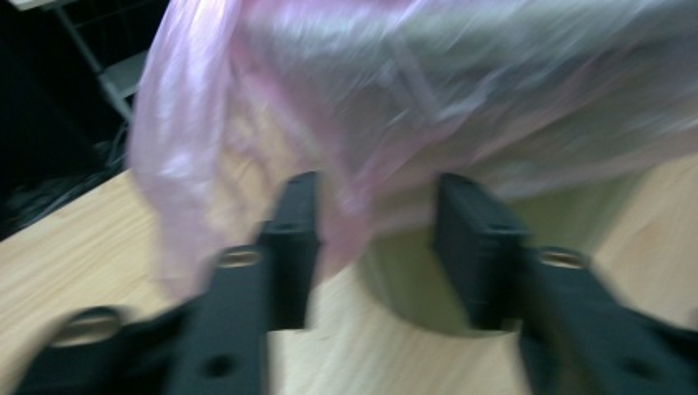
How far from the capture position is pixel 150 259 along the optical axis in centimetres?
32.1

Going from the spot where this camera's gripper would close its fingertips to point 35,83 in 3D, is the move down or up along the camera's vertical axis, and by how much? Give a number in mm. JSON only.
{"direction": "up", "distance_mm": 388}

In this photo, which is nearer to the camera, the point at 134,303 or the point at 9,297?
the point at 134,303

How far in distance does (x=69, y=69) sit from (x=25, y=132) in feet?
1.132

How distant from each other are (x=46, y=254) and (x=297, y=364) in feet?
0.974

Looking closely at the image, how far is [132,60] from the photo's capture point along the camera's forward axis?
163.9cm

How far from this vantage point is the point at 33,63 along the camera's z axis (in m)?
1.239

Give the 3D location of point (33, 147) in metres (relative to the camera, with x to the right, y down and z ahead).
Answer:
(-1.205, -0.193, 1.353)

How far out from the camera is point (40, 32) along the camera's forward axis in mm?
1356

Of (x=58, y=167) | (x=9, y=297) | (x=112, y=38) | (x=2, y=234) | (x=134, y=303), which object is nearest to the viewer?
(x=134, y=303)

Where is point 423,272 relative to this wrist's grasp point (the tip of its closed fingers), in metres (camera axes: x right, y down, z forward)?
(0.028, 0.036, 0.070)

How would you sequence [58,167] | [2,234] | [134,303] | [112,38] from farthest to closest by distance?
1. [112,38]
2. [58,167]
3. [2,234]
4. [134,303]

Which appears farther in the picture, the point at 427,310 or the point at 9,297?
the point at 9,297

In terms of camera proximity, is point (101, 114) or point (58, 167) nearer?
point (58, 167)

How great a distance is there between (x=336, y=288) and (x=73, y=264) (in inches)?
10.25

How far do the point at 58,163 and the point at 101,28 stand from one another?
62.6 centimetres

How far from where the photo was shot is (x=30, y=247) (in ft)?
1.187

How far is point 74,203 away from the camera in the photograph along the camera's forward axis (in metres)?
0.406

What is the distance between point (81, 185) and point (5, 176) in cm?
24.5

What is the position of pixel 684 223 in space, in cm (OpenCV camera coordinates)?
(23.9, 1.8, 25.3)

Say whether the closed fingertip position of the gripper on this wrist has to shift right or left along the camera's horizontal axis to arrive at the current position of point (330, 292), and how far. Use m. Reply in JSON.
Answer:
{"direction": "left", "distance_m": 0.024}

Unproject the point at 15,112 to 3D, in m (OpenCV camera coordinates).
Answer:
(-1.171, -0.299, 1.246)

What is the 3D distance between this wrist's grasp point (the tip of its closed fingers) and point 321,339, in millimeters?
159

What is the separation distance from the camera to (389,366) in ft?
0.716

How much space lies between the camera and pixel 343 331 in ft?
0.784

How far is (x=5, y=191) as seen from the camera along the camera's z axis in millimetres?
1538

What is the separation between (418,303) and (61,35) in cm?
182.5
